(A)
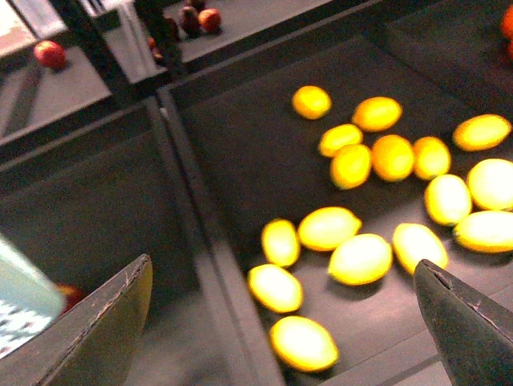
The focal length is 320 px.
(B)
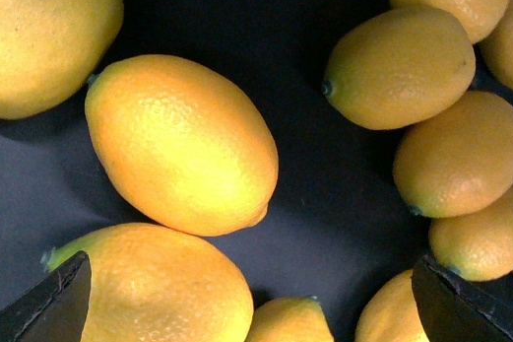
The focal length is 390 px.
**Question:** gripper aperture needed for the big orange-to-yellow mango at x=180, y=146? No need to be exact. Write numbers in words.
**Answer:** eight centimetres

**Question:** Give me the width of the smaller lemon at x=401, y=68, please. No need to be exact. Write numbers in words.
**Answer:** eight centimetres

